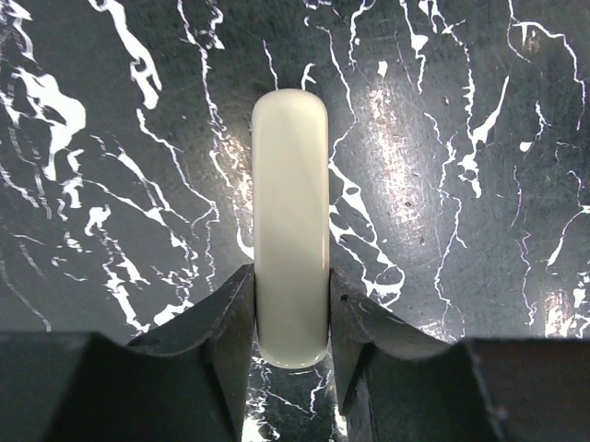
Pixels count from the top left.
> Tell me the distance between the camera and the surface at (303,228).
0.136 m
> The surface at (59,91) and the surface at (145,291): distance?
0.124 m
> I want the one farther from the camera, the surface at (145,291) or the surface at (59,91).
the surface at (145,291)
> From this vantage point, how far off is the surface at (58,251)?
0.221 m
> How far away from the viewer does the surface at (112,88) sit?
0.187 m
> Estimate depth: the surface at (171,241).
0.218 m
> Find the distance between the surface at (7,191) and the camera.
0.207 m
